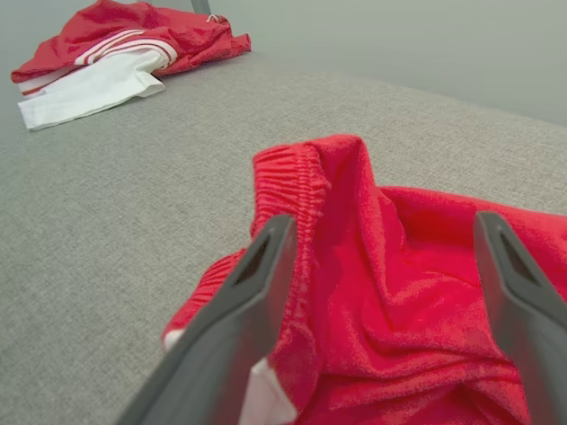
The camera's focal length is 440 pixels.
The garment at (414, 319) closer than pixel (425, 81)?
yep
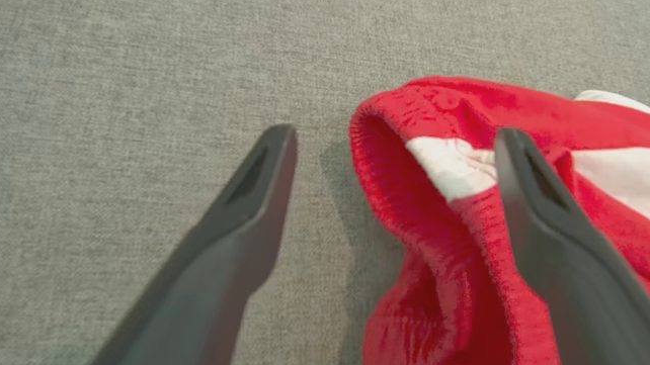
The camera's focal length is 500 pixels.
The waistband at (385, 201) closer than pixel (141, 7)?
yep
